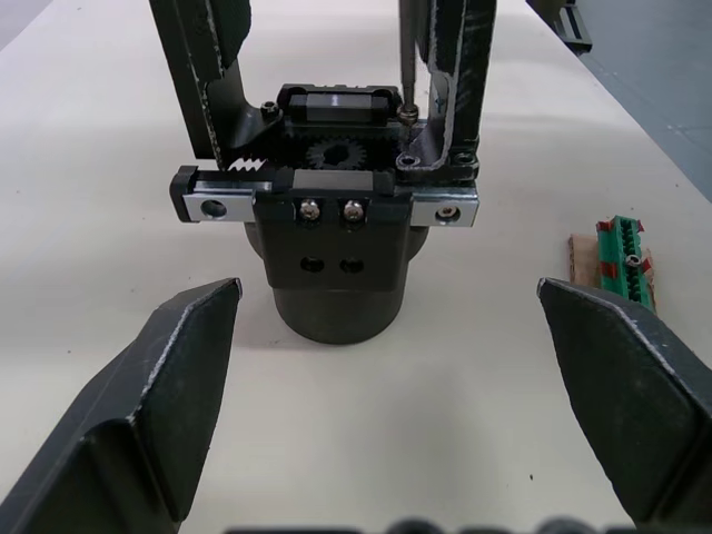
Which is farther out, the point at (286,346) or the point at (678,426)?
I think the point at (286,346).
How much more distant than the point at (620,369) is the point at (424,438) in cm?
By about 4.6 cm.
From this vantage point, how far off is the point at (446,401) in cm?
12.6 cm from the camera.
